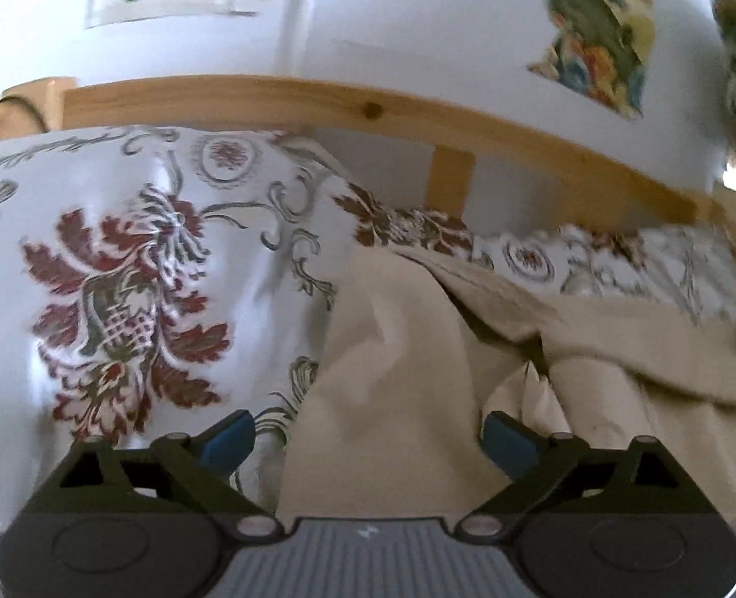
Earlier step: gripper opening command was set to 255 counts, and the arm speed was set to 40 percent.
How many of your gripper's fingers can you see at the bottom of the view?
You can see two gripper fingers.
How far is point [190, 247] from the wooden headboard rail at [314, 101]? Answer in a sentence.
Taking depth into account, point [190, 247] and the wooden headboard rail at [314, 101] are 23.0cm apart.
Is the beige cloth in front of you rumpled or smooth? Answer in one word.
Rumpled
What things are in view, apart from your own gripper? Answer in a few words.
Beige cloth, patterned fabric, wooden rail, wall pictures
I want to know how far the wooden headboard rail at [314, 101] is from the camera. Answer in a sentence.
The distance between the lens and the wooden headboard rail at [314, 101] is 36.9cm.
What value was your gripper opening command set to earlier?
Your gripper opening command was set to 255 counts.
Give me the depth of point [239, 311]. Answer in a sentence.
Point [239, 311] has a depth from the camera of 23.9cm.
